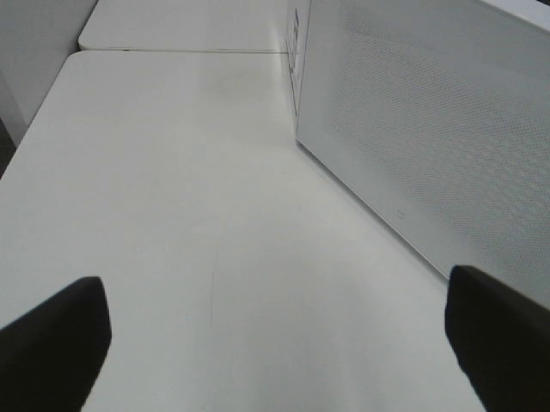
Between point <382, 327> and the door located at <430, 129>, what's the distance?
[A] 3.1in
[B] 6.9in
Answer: [B] 6.9in
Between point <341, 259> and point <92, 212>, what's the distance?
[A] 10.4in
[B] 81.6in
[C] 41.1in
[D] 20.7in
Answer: [A] 10.4in
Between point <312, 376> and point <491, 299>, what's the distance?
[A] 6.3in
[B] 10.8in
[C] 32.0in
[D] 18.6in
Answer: [B] 10.8in
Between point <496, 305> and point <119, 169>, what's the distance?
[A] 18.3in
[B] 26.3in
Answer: [A] 18.3in
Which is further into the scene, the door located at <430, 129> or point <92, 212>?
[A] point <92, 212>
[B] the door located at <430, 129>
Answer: [A] point <92, 212>
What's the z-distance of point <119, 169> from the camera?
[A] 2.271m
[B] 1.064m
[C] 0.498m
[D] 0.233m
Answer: [C] 0.498m
